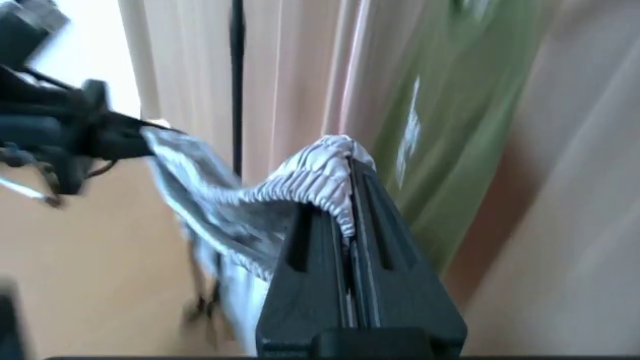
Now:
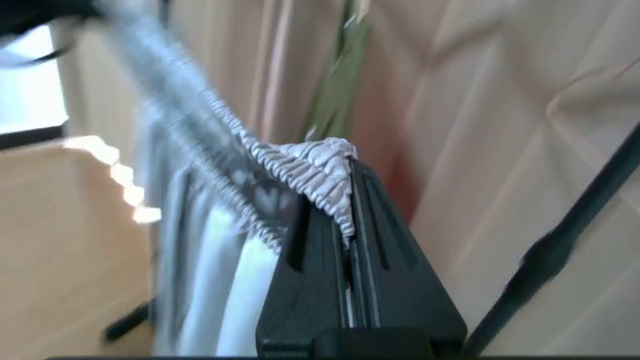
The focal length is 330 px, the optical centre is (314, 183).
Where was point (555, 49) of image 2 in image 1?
out of view
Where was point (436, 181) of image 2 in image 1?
[559, 181]
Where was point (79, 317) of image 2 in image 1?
[161, 299]
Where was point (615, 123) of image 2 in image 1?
out of view
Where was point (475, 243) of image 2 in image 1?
[613, 260]
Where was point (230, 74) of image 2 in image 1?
[307, 59]
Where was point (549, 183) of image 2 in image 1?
out of view
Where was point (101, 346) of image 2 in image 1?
[180, 328]
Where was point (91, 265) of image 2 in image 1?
[171, 250]
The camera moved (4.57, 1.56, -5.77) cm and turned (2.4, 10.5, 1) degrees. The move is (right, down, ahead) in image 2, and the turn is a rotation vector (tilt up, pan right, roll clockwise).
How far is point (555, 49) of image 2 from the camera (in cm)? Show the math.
Match in image 1: out of view, so can't triangulate
Depth ≈ 41.5 cm
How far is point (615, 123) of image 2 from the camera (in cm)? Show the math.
Match in image 1: out of view, so can't triangulate
Depth ≈ 39.9 cm
